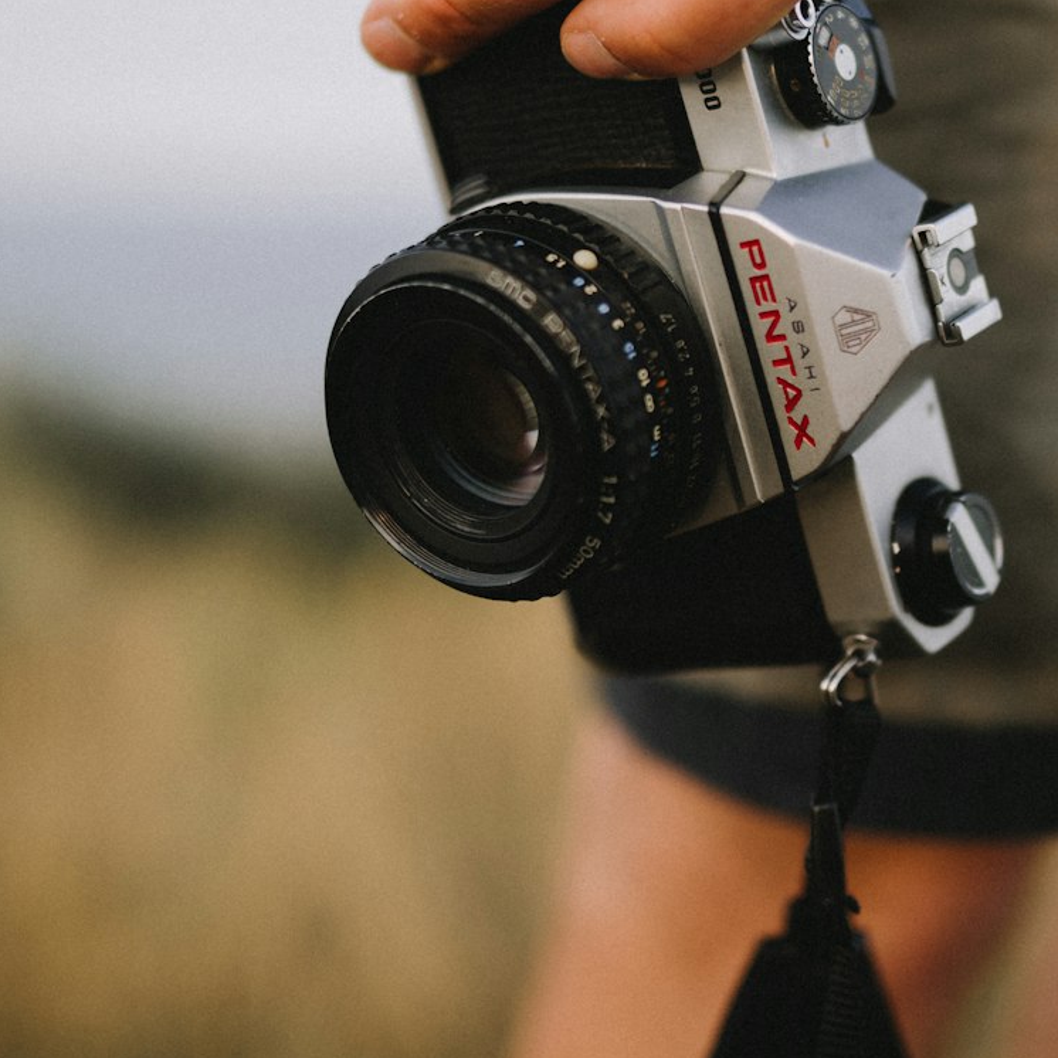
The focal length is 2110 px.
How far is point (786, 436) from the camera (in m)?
0.350
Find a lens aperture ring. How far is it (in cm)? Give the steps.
Location: (611, 360)
Opposite edges: (535, 203), (675, 522)
Size in pixels = sqrt((675 - 535)^2 + (522 - 203)^2) = 348 px
True size ≈ 5.6 cm
Distance from the camera = focal length * true size / size in pixels = 2110 * 5.6 / 348 = 34.0 cm
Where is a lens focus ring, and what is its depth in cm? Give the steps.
Location: (521, 399)
Opposite edges: (329, 377), (711, 420)
Size in pixels = sqrt((711 - 329)^2 + (420 - 377)^2) = 384 px
True size ≈ 6.2 cm
Distance from the camera = focal length * true size / size in pixels = 2110 * 6.2 / 384 = 34.1 cm
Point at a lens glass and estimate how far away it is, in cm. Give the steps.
Location: (467, 424)
Opposite edges: (433, 319), (497, 522)
Size in pixels = sqrt((497 - 433)^2 + (522 - 319)^2) = 213 px
True size ≈ 3.6 cm
Distance from the camera = focal length * true size / size in pixels = 2110 * 3.6 / 213 = 35.7 cm
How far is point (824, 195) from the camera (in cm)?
35.0
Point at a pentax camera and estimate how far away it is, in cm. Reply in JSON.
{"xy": [671, 348], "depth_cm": 34.5}
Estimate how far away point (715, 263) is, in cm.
34.8
